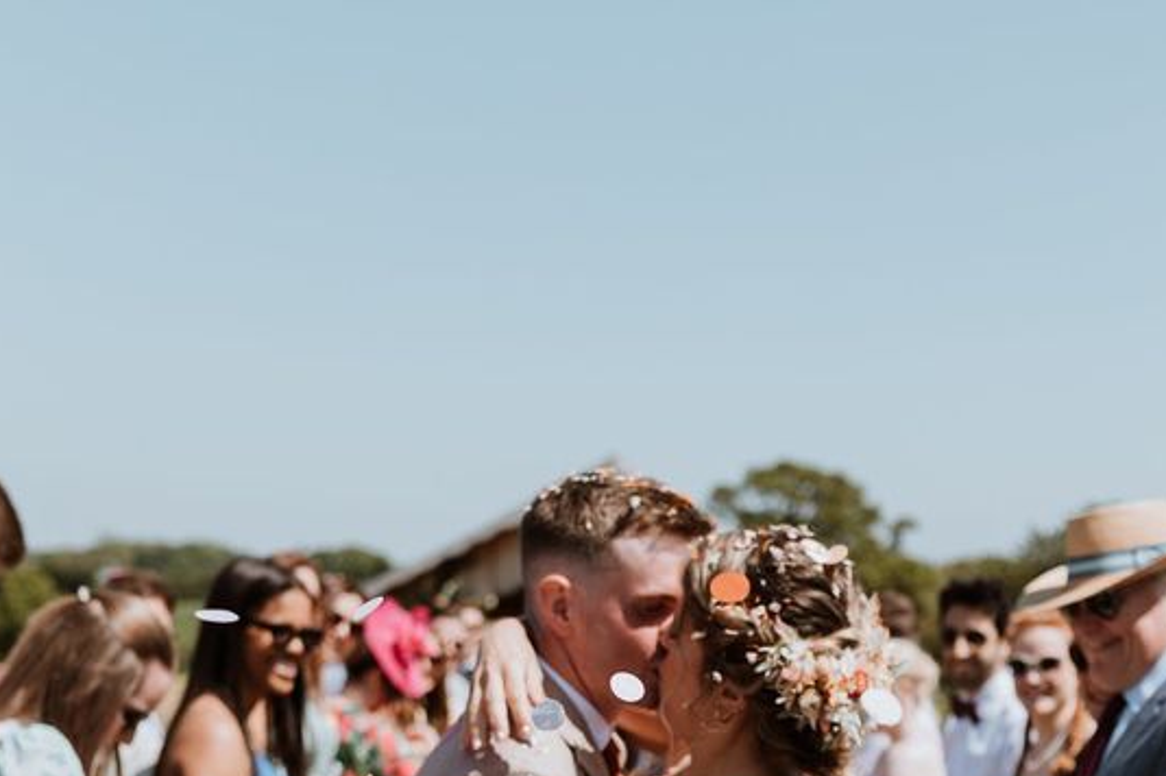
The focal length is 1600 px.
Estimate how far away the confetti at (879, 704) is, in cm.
246.9
